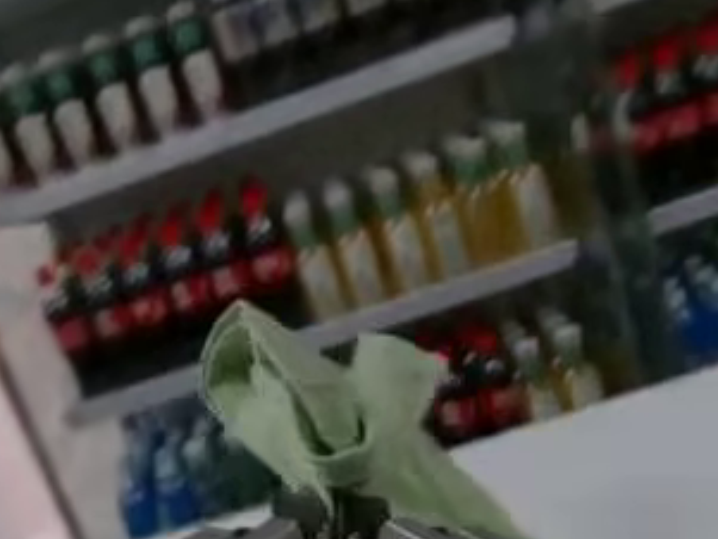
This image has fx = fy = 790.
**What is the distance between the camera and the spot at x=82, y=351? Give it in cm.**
128.5 cm

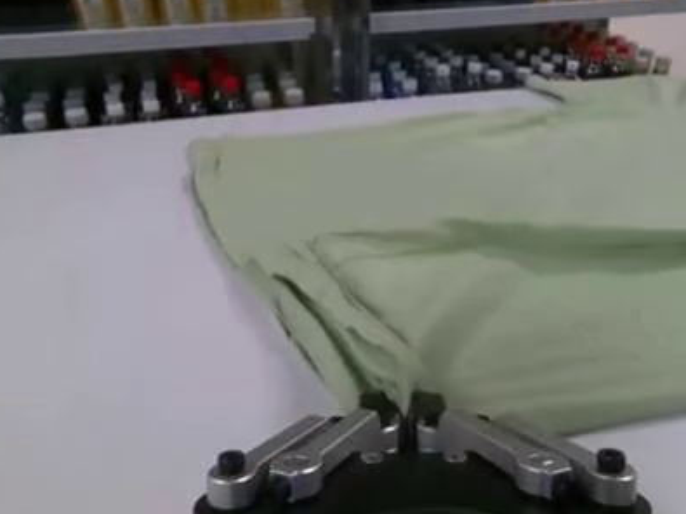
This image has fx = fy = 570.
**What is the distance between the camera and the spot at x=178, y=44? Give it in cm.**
109.7 cm

